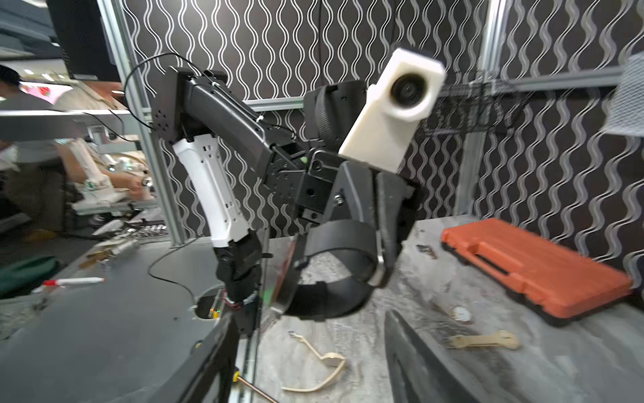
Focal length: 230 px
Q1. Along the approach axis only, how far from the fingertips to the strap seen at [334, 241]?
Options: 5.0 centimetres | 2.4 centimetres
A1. 2.4 centimetres

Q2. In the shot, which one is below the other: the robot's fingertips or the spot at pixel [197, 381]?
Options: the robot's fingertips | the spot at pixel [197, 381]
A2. the spot at pixel [197, 381]

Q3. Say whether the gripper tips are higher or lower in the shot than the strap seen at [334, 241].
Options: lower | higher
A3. lower

